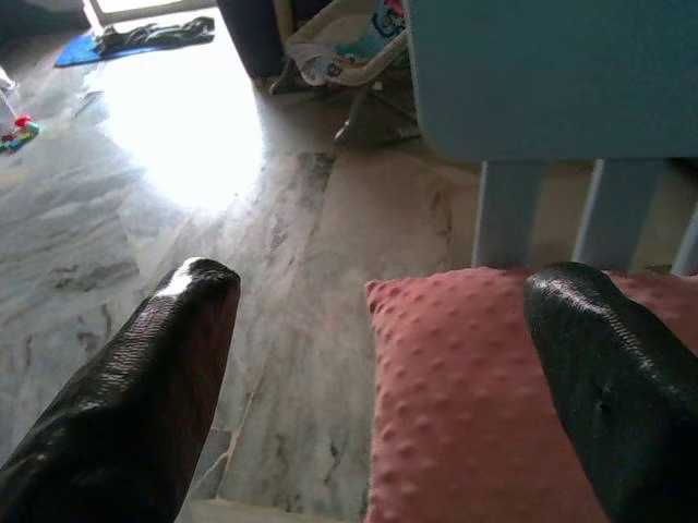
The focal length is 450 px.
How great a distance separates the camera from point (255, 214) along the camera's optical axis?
102.0cm

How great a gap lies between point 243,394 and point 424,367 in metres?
0.498

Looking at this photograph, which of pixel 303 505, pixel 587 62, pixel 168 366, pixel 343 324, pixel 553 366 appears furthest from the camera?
pixel 343 324

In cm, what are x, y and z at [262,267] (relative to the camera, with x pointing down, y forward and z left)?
(1.2, 90.7, 18.9)

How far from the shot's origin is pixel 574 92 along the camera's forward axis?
11.73 inches

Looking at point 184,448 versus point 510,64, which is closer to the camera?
point 184,448

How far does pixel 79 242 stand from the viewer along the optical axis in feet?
3.294

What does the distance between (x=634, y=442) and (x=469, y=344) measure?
0.855ft

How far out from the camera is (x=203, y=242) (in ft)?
3.183

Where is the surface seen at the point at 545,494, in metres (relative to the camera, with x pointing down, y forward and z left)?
(0.137, 0.262, -0.112)

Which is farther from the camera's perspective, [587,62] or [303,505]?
[303,505]

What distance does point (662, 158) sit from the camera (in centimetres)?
32.8

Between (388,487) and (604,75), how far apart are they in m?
0.303

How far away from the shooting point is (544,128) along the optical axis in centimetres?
31.3

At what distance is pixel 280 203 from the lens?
1.040 m

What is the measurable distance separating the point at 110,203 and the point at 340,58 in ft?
2.252

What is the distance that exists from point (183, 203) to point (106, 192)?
233 millimetres

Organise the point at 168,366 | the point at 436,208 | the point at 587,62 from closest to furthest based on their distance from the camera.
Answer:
the point at 168,366 < the point at 587,62 < the point at 436,208

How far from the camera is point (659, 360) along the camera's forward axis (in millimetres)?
62

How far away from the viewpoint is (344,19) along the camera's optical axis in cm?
123.2

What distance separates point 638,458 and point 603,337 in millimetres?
18

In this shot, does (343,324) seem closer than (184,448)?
No

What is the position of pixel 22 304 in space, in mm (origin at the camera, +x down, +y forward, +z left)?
(87, 895, 675)
